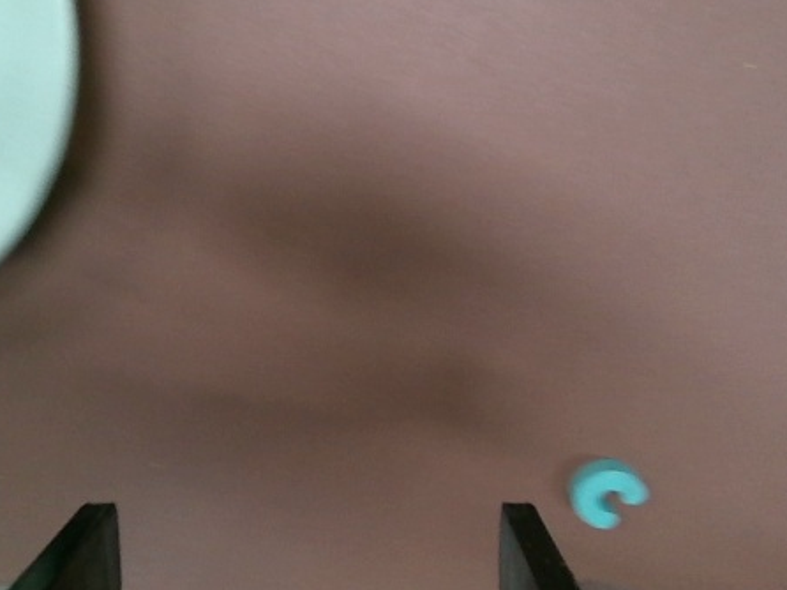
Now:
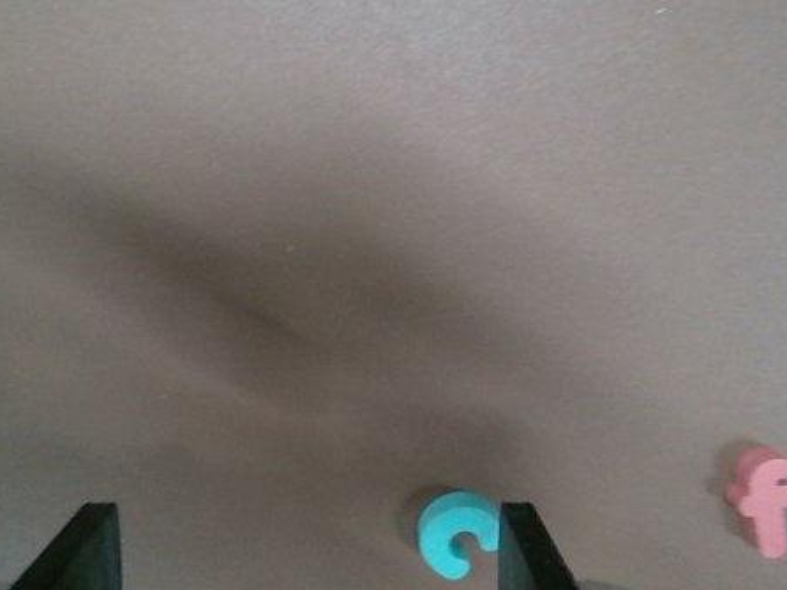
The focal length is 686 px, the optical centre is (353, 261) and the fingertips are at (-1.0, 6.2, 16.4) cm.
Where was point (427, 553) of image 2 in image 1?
[580, 507]
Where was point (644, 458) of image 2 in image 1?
[755, 422]
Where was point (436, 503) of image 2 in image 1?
[585, 468]
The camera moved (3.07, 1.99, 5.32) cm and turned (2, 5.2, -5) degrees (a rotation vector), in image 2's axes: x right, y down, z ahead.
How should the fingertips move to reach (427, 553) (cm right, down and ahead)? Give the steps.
In image 1: (580, 507)
Lens distortion: small
With the camera's turn undone = (580, 507) rotated by (-2, -5.2, 5) degrees = (493, 544)
Shift in x = 493 - 427 = 66 px
Pixels from centre = 493 - 353 = 140 px
Depth = (focal length * move right - pixels from centre * move ahead) / shift = (686 * 3.07 - 140 * 5.32) / 66 = (2106.02 - 744.8) / 66 = 1361.22 / 66 = 20.6 cm
Right of the camera = (x - centre x) * depth / focal length = (427 - 353) * 20.6 / 686 = 2.2 cm
Down from the camera = (y - centre y) * depth / focal length = (553 - 261) * 20.6 / 686 = 8.8 cm
Offset = (right, down, depth) - fingertips = (2.2, 8.8, 20.6) - (-1.0, 6.2, 16.4) = (3.2, 2.6, 4.2) cm
Between the fingers? no
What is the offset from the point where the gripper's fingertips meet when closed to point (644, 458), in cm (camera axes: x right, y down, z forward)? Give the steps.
In image 1: (755, 422)
Lens distortion: small, but the point shifts too little to triangulate reliably
Estimated depth ~ 20.1 cm
Right of the camera = (x - centre x) * depth / focal length = (644 - 353) * 20.1 / 686 = 8.5 cm
Down from the camera = (y - centre y) * depth / focal length = (458 - 261) * 20.1 / 686 = 5.8 cm
Offset = (right, down, depth) - fingertips = (8.5, 5.8, 20.1) - (-1.0, 6.2, 16.4) = (9.5, -0.4, 3.7) cm
Between the fingers? no
